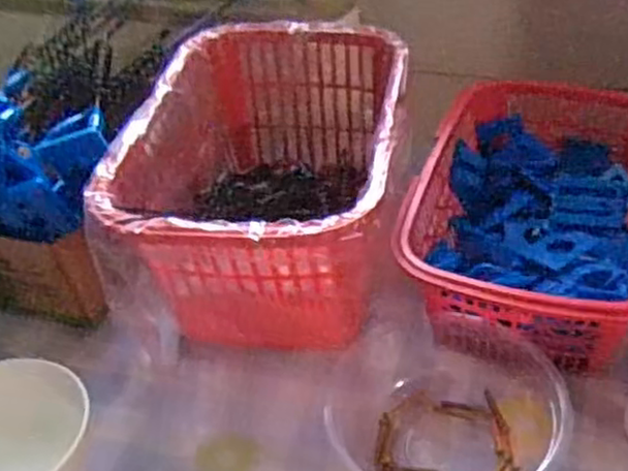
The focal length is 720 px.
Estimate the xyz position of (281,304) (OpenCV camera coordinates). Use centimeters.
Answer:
(-1.7, 3.8, 39.3)

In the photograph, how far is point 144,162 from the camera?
42.2 centimetres

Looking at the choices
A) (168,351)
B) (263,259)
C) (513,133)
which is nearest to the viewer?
(263,259)

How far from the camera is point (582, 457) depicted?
14.07 inches

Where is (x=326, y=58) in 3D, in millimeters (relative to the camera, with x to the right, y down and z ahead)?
(10, -126, 518)

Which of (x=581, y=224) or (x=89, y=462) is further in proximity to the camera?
(x=581, y=224)

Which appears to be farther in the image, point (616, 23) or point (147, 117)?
point (616, 23)

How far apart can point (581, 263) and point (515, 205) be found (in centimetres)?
6.8

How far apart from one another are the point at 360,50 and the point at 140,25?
177mm

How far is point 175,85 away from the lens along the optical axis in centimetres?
46.6

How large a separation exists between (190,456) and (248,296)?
89 mm

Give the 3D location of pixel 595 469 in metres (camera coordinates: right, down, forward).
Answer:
(0.145, 0.121, 0.351)

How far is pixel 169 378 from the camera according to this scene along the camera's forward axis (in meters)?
0.421

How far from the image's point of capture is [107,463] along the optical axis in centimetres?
37.8

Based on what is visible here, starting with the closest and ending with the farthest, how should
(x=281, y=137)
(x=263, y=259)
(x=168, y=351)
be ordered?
1. (x=263, y=259)
2. (x=168, y=351)
3. (x=281, y=137)

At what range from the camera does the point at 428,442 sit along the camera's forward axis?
36.3cm

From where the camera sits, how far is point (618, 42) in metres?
0.579

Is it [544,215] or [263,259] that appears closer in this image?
[263,259]

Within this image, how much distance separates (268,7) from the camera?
0.551 m

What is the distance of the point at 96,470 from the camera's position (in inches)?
14.66

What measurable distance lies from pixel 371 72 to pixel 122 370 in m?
0.261

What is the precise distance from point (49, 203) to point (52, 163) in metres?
0.025

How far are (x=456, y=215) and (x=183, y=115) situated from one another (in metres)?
0.186
